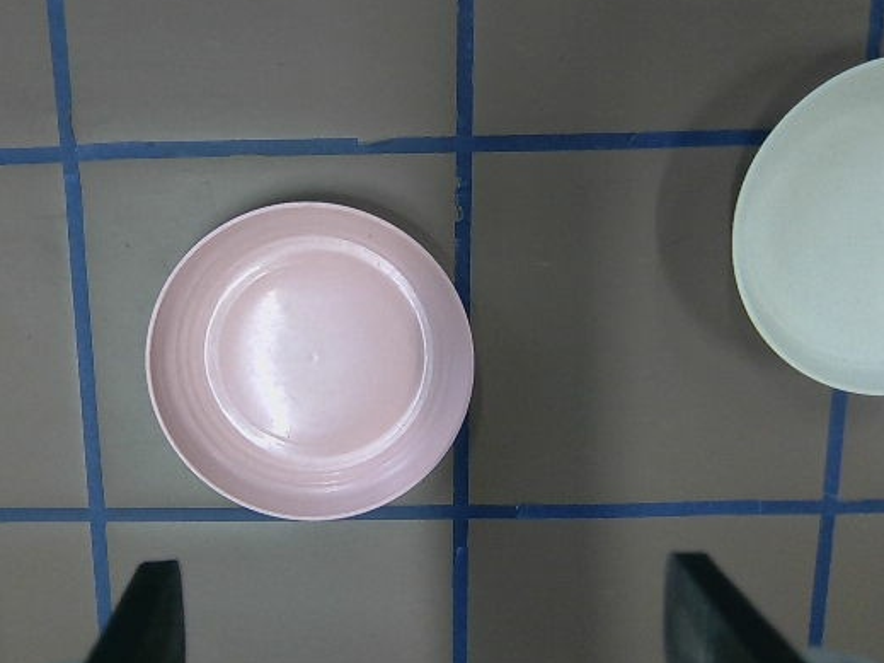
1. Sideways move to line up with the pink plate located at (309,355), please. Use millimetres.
left by 46 millimeters
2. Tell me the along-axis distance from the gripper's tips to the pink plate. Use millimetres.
348 millimeters
